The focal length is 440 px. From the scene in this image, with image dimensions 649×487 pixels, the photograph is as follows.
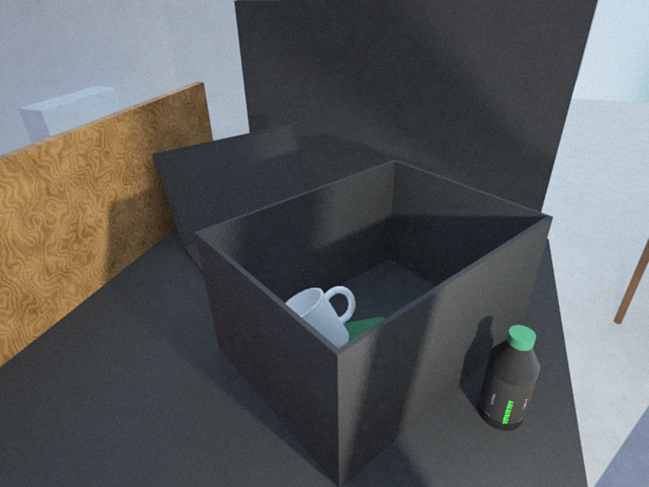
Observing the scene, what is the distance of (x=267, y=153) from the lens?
1.056m

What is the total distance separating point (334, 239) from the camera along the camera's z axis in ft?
2.576

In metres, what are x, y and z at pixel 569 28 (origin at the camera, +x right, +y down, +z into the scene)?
(0.543, -0.475, 0.972)

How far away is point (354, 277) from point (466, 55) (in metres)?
0.629

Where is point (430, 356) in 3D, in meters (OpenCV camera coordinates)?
(0.129, 0.138, 0.536)

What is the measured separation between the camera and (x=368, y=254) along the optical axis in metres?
0.869

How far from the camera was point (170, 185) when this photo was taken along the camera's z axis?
947mm

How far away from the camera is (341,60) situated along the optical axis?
3.838 feet

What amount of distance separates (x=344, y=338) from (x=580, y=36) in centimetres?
87.1

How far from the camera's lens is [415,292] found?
0.824m

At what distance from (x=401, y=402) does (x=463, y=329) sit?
0.124 meters

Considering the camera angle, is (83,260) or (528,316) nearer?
(528,316)

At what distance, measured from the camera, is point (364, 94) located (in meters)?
1.195

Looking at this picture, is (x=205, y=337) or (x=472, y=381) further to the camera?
(x=205, y=337)

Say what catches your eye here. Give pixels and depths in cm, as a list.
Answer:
- bottle [509,380]: 53.2 cm

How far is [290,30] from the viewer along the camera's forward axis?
3.852 ft
